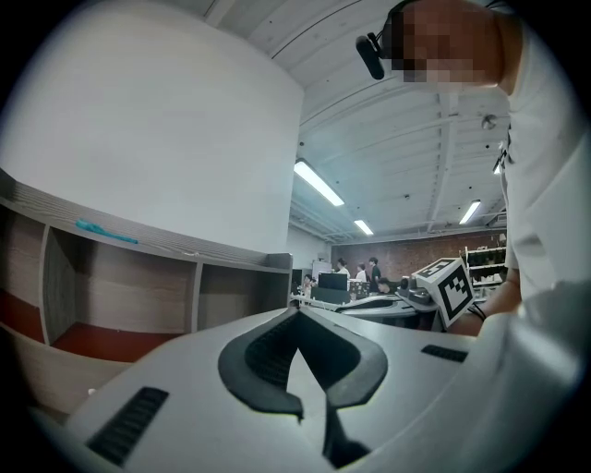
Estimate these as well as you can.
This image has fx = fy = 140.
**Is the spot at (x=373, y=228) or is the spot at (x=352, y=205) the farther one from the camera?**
spot at (x=373, y=228)

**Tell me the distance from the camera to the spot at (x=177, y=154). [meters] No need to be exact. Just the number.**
0.3

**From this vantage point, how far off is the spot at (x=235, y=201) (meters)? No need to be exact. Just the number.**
0.4

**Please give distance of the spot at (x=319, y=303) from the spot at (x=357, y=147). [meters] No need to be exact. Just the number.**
2.6

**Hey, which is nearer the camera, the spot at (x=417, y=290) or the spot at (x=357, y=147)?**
spot at (x=417, y=290)

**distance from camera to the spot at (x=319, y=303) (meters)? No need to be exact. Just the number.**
2.4

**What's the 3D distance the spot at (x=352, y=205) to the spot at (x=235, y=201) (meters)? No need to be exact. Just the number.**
3.2

